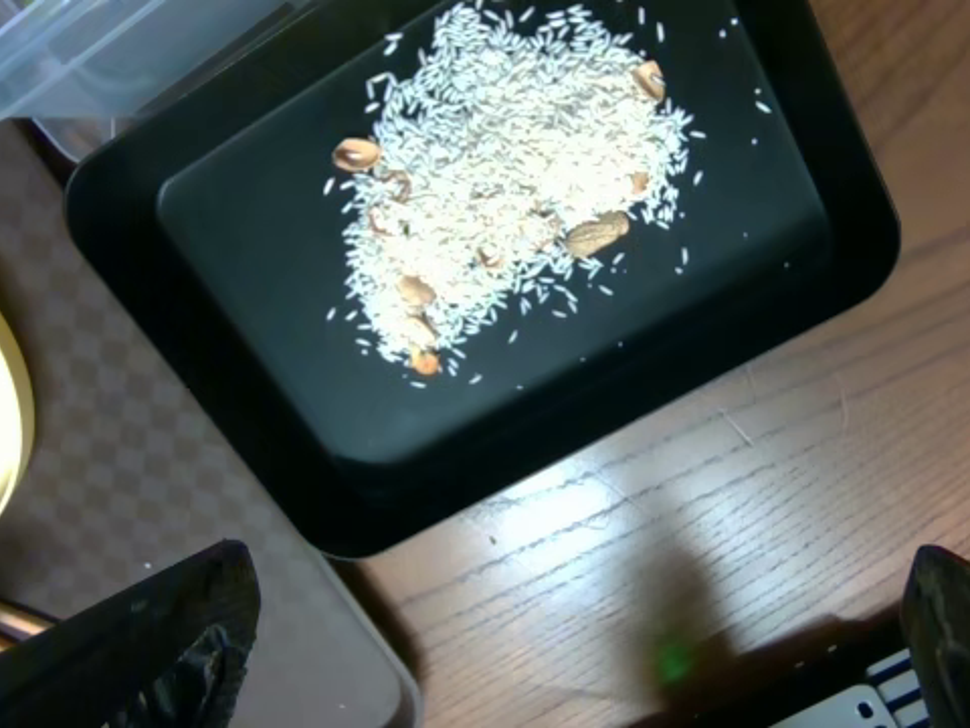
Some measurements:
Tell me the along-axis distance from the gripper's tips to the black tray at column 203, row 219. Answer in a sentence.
Depth-wise, along the approach, the black tray at column 203, row 219 lies in front of the fingers by 0.204 m.
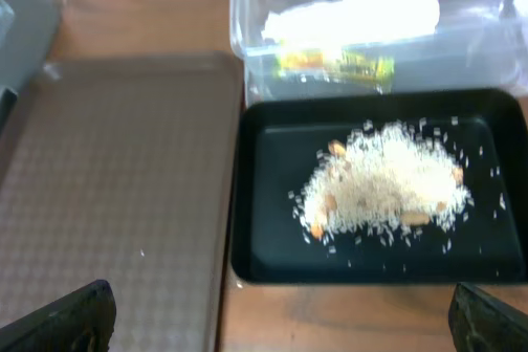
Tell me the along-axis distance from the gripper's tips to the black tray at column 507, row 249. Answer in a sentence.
Depth-wise, along the approach, the black tray at column 507, row 249 lies in front of the fingers by 0.186 m.
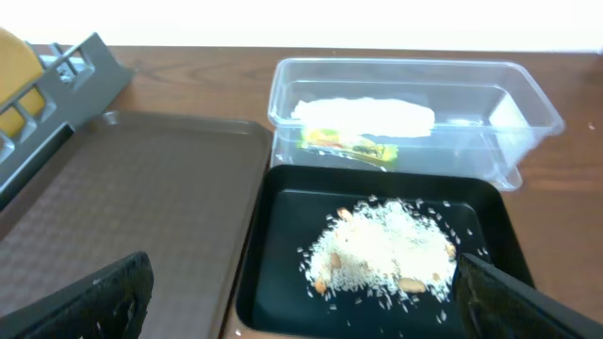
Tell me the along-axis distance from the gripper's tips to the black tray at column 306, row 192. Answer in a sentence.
Depth-wise, along the approach, the black tray at column 306, row 192 lies in front of the fingers by 0.275 m.
